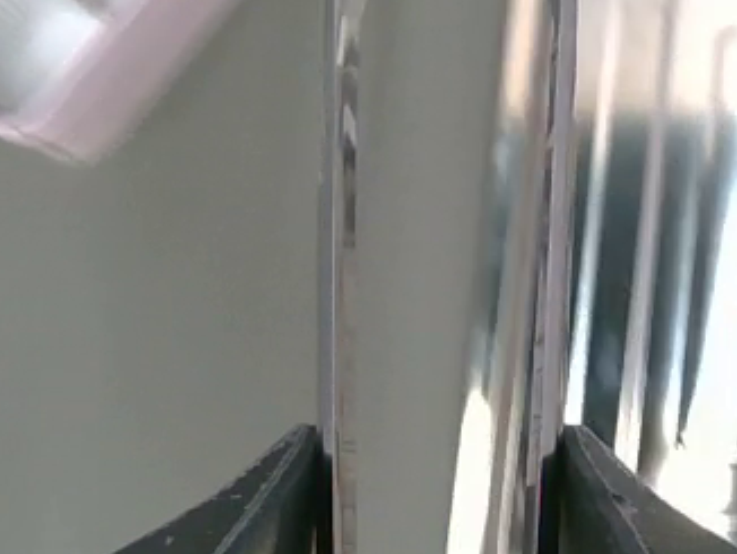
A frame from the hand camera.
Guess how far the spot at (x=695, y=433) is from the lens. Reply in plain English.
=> Depth: 0.345 m.
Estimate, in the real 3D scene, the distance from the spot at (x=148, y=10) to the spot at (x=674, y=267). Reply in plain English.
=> It comes to 0.228 m.
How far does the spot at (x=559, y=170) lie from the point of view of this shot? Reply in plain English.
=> Roughly 0.361 m from the viewpoint.
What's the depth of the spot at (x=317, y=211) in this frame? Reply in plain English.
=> Close to 0.376 m.
